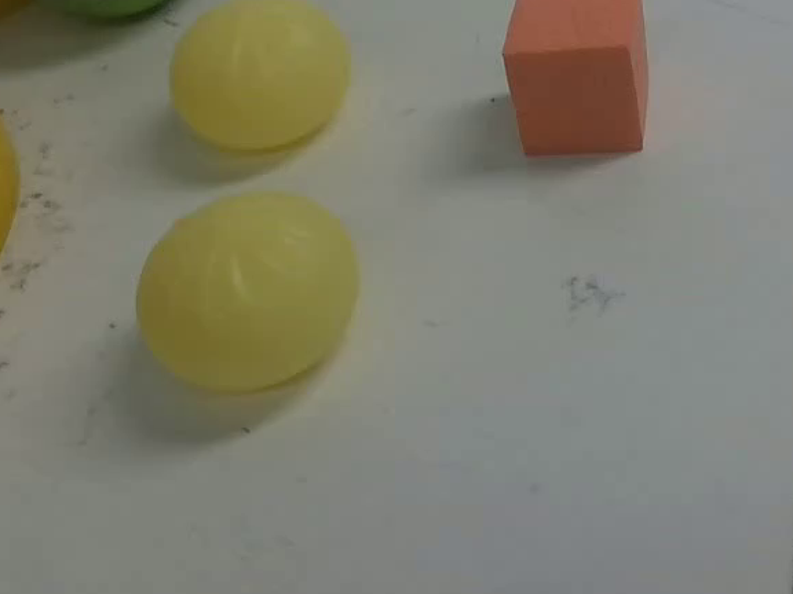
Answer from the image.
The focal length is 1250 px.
Q: Does the pale yellow dome-shaped bun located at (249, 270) measure over 10 centimetres across? (Y/N)
A: N
Q: Would the pale yellow dome-shaped bun need to be nudged right or left to be horizontally centred in the image?
A: right
